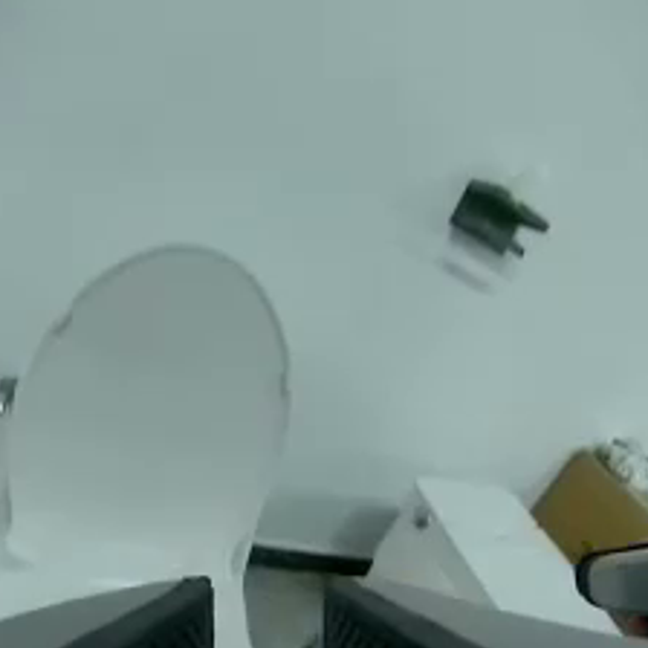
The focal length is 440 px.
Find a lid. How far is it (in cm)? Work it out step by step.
Location: (151, 409)
Endpoints: (18, 389), (285, 423)
Span in pixels = √((285 - 18)² + (423 - 389)²) = 269 px
Actual span ≈ 34.5 cm
Depth = focal length × actual span / span in pixels = 440 × 34.5 / 269 = 56.4 cm
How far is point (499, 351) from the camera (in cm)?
101.2
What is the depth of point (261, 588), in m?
1.092
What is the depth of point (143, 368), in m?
0.528
